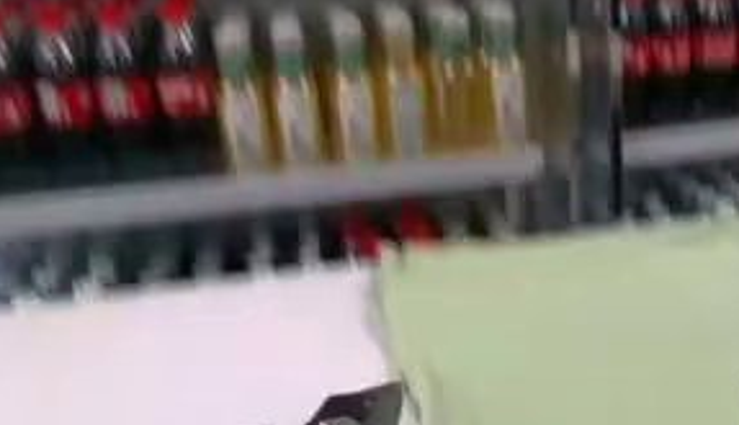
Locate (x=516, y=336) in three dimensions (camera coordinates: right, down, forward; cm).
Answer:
(7.7, 6.4, 43.9)

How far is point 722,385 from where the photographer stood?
0.38 meters

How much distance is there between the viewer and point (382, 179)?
33.45 inches

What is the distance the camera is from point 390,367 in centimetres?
42.6

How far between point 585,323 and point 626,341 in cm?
2.7

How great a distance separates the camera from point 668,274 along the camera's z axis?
1.571ft

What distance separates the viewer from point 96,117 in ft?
2.81

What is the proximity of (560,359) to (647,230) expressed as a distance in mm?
154

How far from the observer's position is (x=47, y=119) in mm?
853

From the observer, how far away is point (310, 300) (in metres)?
0.49

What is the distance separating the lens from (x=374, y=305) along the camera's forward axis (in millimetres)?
482

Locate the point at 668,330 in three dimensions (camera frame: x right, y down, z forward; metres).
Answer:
(0.155, 0.062, 0.424)

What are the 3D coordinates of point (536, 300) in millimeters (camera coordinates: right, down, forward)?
(94, 49, 468)

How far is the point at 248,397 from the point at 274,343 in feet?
0.15

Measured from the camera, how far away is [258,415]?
0.40 metres
